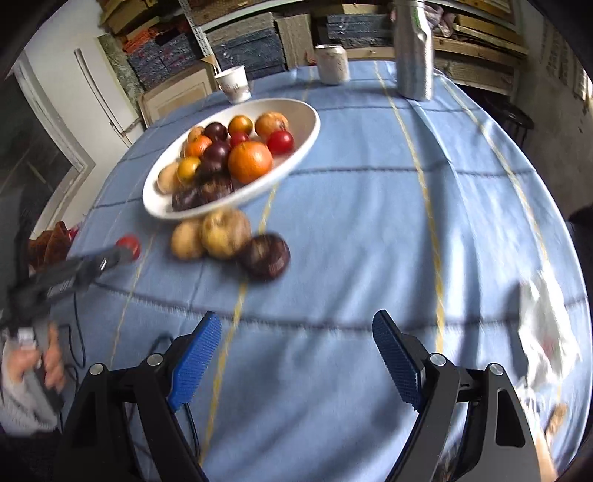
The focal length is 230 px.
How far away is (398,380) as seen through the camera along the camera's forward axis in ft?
0.249

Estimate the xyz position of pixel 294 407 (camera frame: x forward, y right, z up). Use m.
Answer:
(0.130, -0.003, -0.106)

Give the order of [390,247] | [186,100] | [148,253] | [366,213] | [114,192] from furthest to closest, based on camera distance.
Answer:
[186,100] → [114,192] → [148,253] → [366,213] → [390,247]

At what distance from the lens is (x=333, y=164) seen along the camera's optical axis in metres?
0.240

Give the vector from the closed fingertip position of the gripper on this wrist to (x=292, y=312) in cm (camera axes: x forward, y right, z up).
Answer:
(3.8, -0.5, -0.8)

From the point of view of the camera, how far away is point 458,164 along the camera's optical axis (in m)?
0.202

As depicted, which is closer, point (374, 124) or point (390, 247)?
point (390, 247)

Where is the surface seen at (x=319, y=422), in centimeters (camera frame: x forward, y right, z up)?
(12.1, 1.4, -11.3)

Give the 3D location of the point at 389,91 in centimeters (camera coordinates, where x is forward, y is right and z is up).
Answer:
(32.3, 17.0, 30.0)

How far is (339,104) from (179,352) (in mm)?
396

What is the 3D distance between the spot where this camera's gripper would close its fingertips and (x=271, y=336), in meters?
0.046

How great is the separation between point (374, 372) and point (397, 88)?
44.2 centimetres

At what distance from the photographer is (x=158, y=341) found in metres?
0.178

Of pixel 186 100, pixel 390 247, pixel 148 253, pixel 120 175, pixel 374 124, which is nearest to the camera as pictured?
pixel 390 247

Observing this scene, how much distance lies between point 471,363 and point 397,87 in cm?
43.4

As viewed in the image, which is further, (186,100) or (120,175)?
(186,100)

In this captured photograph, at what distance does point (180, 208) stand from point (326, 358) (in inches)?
8.08

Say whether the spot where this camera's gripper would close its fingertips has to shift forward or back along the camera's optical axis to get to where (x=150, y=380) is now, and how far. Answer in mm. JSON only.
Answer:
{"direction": "back", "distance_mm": 72}

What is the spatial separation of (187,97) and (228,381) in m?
1.497

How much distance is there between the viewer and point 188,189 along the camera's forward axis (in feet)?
0.745

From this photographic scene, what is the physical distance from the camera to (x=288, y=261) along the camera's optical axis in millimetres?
178

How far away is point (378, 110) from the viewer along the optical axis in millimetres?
288

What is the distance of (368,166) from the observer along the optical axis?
226mm

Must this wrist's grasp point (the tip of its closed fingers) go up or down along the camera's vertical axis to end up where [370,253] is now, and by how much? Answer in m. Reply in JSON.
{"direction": "up", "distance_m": 0.036}

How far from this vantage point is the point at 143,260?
239mm

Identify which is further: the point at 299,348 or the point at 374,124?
the point at 374,124

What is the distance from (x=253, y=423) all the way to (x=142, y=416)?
0.376 feet
